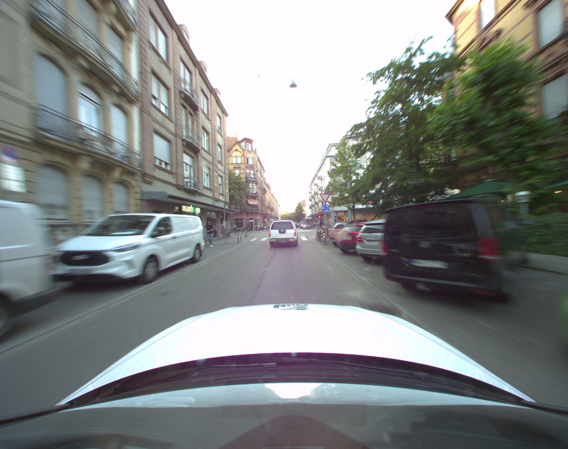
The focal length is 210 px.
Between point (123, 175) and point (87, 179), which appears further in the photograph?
point (123, 175)

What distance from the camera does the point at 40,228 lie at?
10.8 ft

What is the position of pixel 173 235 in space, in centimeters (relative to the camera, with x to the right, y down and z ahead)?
(-370, 40, 688)

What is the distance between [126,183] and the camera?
1033cm

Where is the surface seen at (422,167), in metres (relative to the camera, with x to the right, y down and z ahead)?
(9.12, -3.71, 14.39)

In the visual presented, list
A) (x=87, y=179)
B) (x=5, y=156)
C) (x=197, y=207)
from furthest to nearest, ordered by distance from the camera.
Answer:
1. (x=197, y=207)
2. (x=87, y=179)
3. (x=5, y=156)

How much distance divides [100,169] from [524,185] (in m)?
17.1

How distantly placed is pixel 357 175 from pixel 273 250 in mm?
13504

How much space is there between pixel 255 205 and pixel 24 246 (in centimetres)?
4694

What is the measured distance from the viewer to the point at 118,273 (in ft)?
16.3

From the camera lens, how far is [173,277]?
6373mm

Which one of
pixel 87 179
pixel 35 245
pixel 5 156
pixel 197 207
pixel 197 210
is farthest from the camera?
pixel 197 207

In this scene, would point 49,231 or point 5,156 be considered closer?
point 49,231

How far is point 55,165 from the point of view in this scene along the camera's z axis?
24.0ft

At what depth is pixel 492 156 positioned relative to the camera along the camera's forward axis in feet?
27.3

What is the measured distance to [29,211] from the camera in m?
3.21

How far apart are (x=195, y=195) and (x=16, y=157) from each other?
1299 centimetres

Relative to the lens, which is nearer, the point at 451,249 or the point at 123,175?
the point at 451,249

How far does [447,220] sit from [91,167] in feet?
38.5

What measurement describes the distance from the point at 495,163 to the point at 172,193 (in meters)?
16.9

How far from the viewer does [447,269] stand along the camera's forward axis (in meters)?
3.69

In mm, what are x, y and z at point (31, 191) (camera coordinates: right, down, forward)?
(-7700, -952, 6381)

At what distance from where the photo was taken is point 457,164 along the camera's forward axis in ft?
44.2
